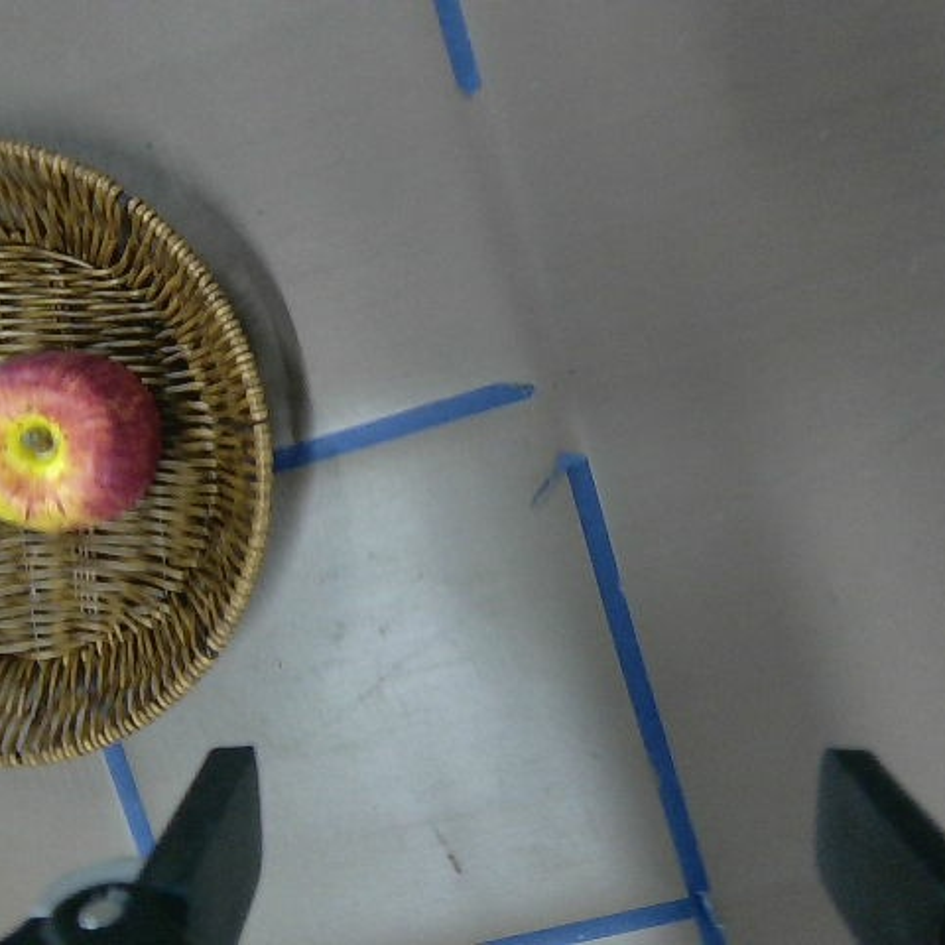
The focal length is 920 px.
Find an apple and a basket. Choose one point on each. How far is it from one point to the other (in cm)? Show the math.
Apple: pixel (60, 428), depth ~ 32.5 cm
Basket: pixel (30, 648), depth ~ 39.8 cm
Difference in the image plane ~ 10.2 cm
Depth difference = 39.8 - 32.5 = 7.3 cm
Straight-line distance = sqrt(difference in the image plane**2 + depth difference**2) = sqrt(10.2**2 + 7.3**2) = 12.5 cm
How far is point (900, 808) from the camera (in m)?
0.117
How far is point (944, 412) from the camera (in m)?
0.363
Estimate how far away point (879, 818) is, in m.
0.117
